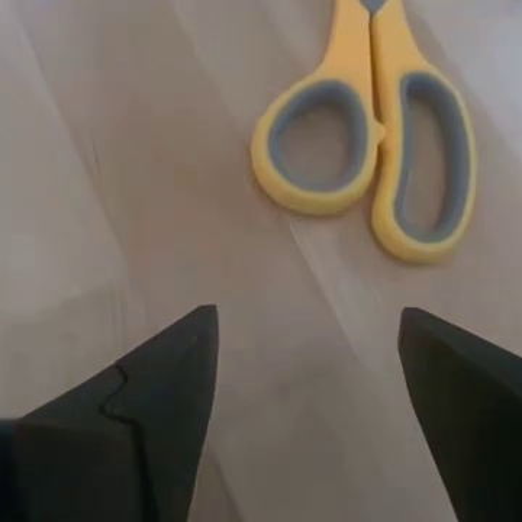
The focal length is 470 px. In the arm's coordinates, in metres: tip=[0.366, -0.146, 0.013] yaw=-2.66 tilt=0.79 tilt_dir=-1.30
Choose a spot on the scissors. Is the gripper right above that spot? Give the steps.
Scissors: at (374, 64)
Where the gripper would land: (290, 359)
Gap right in the picture ≈ 0.030 m
Gap up in the picture ≈ 0.100 m
Picture right, in the arm's axes = (cos(yaw), sin(yaw)) = (cos(-2.66), sin(-2.66)) = (-0.886, -0.463)
Picture up, in the arm's axes = (-sin(yaw), cos(yaw)) = (0.463, -0.886)
Move = gap right × picture right + gap up × picture up = 0.030 × (-0.886, -0.463) + 0.100 × (0.463, -0.886) = (0.020, -0.102) m
Goal = tip + move = (0.366, -0.146) + (0.020, -0.102) = (0.386, -0.248) m
Distance to move = √(0.020² + (-0.102)²) = 0.104 m
Lined up (within 0.02 m)? 0.104 ≥ 0.02, so no
